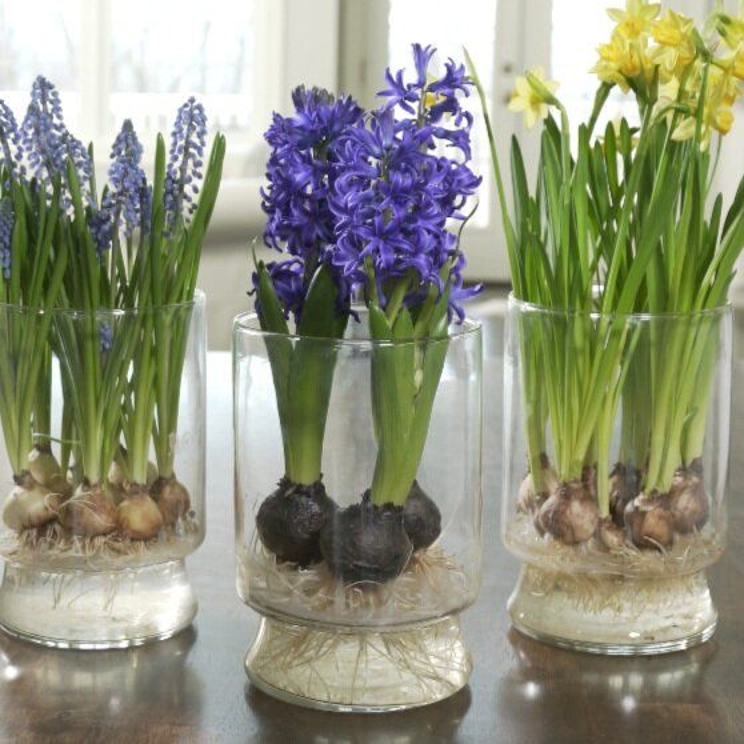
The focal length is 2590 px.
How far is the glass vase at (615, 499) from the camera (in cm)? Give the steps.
Edges: (620, 316), (606, 654)
True span ≈ 22.5 cm
Span in pixels = √((620 - 606)² + (654 - 316)²) = 338 px
Depth = focal length · true span / span in pixels = 2590 · 22.5 / 338 = 172.4 cm
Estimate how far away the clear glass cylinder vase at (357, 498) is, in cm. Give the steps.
Edges: (357, 339), (357, 711)
True span ≈ 23.2 cm
Span in pixels = 711 - 339 = 372 px
Depth = focal length · true span / span in pixels = 2590 · 23.2 / 372 = 161.5 cm
